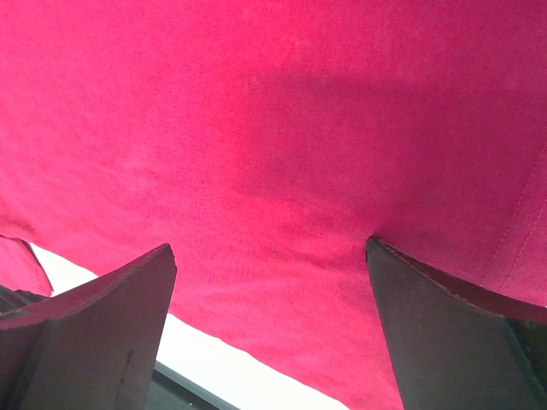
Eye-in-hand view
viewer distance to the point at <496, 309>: 7.2 centimetres
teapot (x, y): not visible
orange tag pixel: not in the image
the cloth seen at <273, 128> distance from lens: 14.3 centimetres
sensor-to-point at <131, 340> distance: 10.2 centimetres
